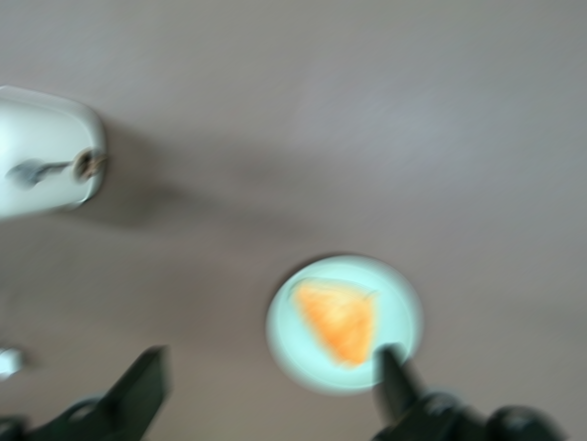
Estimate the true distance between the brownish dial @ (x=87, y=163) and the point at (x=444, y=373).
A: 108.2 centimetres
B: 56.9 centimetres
B
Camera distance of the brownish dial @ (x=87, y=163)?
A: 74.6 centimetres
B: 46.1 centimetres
B
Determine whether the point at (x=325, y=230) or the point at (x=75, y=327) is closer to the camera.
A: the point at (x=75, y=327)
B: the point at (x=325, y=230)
B
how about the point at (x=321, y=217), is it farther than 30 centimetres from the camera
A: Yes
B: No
A
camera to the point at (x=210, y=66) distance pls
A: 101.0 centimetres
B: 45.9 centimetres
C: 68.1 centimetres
B
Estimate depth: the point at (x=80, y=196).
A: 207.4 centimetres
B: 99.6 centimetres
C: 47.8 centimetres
C
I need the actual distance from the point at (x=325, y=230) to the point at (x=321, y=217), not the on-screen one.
1.9 centimetres
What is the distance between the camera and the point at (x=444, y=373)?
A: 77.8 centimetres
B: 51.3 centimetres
B
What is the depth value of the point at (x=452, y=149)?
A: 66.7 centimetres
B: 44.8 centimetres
B
